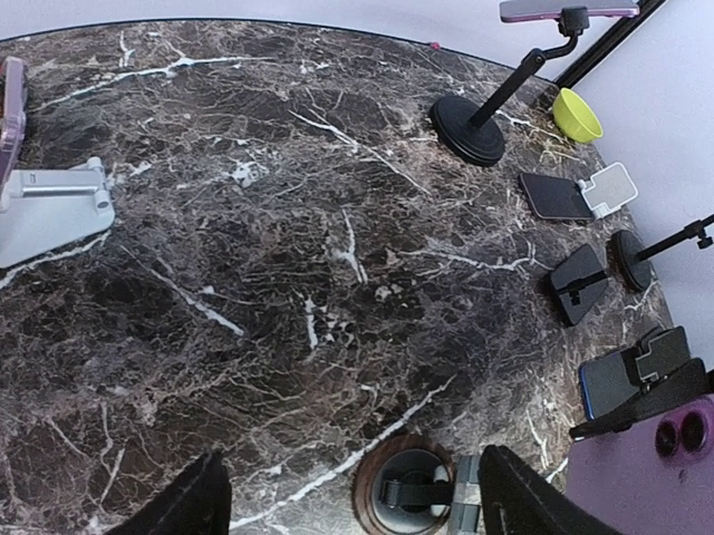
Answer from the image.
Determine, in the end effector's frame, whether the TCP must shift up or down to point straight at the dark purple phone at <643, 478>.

Down

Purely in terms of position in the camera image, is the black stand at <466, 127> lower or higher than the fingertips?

Higher

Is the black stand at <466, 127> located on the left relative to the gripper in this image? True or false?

False

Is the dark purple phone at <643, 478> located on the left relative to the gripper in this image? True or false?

False

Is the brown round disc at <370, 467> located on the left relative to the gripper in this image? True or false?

False

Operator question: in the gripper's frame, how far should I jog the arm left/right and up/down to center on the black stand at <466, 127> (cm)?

Right by 14.4 cm, up by 7.0 cm

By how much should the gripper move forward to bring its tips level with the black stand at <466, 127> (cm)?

Approximately 41.5 cm

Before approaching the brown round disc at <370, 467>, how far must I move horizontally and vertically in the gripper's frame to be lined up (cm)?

Right by 1.4 cm, down by 15.3 cm

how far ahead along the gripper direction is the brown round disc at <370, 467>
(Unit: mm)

Approximately 114 mm

